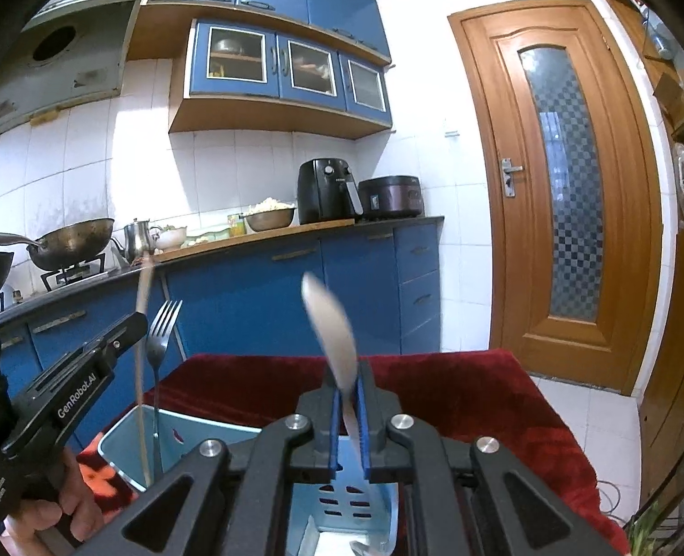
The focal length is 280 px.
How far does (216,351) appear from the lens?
633 mm

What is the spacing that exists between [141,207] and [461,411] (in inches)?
45.87

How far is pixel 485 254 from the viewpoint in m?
1.215

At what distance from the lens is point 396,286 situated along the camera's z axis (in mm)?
1138

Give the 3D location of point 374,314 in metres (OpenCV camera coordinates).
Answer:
(0.123, 0.136, 1.047)

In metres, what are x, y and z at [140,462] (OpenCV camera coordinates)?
(-0.157, 0.137, 0.136)

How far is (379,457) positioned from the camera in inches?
2.66

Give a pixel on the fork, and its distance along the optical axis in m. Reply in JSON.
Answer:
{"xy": [160, 332], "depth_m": 0.168}

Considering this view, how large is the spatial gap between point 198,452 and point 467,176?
1403 millimetres

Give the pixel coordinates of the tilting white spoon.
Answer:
[333,336]

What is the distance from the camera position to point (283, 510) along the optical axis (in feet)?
0.154

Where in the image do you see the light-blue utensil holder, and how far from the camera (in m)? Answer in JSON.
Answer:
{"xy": [131, 441], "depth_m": 0.135}

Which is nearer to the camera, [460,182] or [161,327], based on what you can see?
[161,327]

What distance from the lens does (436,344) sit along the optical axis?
1.445 meters

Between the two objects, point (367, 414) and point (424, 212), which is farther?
point (424, 212)

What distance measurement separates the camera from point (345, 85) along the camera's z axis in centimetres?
110.8

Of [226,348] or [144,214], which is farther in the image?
[144,214]

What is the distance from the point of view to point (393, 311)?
3.705ft

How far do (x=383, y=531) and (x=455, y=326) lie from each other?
4.570 feet

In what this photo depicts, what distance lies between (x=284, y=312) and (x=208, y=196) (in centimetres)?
65.9
